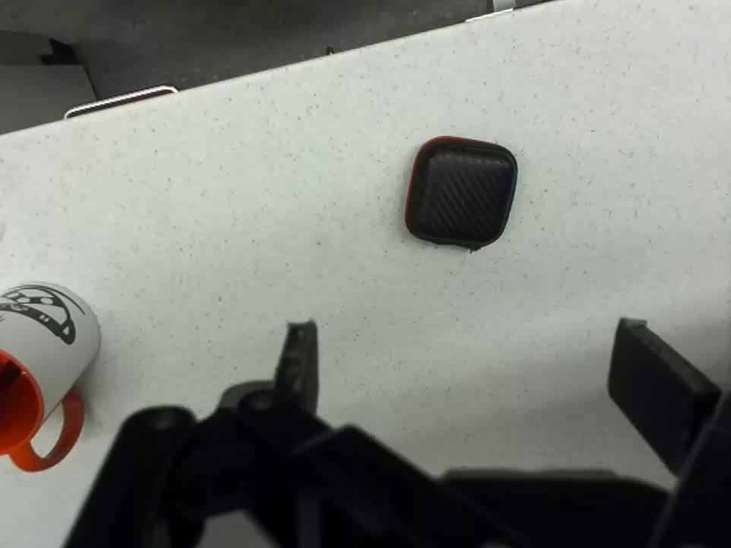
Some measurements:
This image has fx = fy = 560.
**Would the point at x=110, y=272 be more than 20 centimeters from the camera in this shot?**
yep

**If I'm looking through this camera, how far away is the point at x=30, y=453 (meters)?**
Somewhere near 0.369 meters.

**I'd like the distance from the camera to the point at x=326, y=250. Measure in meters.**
About 0.420 meters.

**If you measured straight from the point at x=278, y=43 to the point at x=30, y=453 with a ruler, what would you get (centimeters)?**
Roughly 103.2 centimeters in a straight line.

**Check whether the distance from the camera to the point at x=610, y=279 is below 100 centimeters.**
yep

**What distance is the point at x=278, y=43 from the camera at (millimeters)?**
Depth: 1197 millimeters.

